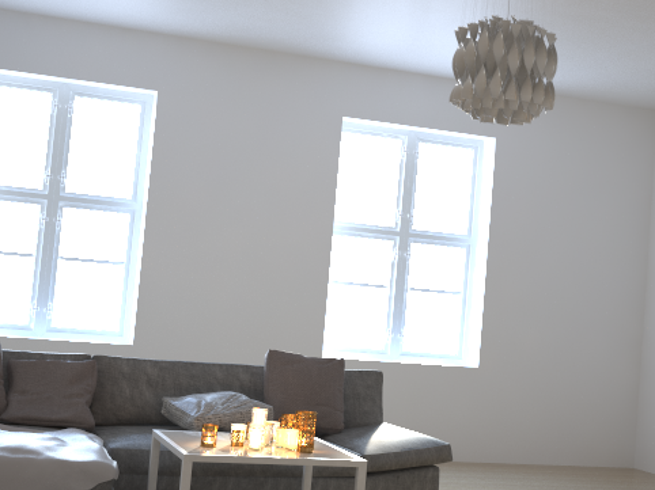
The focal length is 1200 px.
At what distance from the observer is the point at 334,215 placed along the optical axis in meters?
8.80

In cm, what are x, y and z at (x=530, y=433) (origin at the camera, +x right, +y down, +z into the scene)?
(152, 141, 894)

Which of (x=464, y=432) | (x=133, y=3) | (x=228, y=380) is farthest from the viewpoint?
(x=464, y=432)

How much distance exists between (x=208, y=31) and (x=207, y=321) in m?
1.94

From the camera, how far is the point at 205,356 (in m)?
8.25

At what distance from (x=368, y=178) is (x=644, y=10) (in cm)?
296

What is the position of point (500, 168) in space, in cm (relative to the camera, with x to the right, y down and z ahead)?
(129, -57, 891)

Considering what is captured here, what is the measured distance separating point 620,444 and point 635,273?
4.34ft

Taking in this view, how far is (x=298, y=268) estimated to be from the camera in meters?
8.45

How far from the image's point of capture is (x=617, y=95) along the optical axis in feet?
29.0

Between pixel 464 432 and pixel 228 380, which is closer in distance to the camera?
pixel 228 380

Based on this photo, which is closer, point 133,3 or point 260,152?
point 133,3

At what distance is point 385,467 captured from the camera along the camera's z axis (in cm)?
531

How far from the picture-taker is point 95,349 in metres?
8.04

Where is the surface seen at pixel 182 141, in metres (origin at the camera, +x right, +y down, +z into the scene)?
(-0.98, -0.70, 8.23)

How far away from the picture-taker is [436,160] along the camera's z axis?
356 inches

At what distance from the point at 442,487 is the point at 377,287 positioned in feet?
6.30

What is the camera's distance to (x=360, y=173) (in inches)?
349

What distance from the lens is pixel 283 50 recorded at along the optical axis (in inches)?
330

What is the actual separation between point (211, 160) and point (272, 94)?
64cm

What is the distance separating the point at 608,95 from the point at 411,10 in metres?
2.57

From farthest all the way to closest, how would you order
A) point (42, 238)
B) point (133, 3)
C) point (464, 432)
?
1. point (464, 432)
2. point (42, 238)
3. point (133, 3)
